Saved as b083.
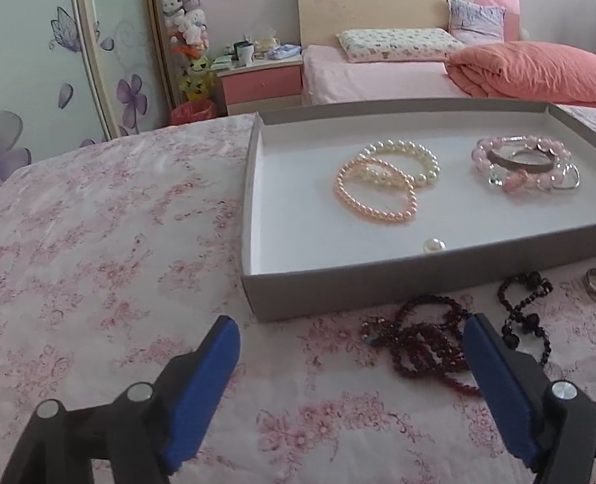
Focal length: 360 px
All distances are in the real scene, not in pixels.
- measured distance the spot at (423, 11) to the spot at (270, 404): 90.5 in
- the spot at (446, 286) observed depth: 6.8 in
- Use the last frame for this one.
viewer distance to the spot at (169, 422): 2.7 in
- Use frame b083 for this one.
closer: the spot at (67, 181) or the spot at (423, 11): The spot at (67, 181)
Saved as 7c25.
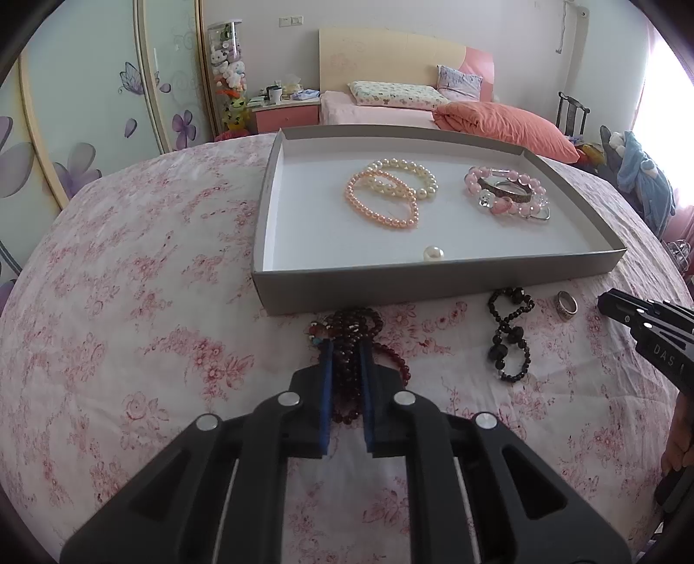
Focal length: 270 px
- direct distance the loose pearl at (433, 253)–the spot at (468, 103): 52.9 in
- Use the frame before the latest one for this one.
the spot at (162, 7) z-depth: 62.3 in
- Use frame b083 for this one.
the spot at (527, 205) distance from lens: 8.7 in
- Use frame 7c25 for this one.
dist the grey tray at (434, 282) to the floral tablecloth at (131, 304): 7.7 in
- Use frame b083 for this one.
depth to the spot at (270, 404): 5.7 in
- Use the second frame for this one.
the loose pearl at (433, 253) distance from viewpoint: 6.2 in
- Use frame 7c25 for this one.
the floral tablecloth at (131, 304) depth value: 5.5 in
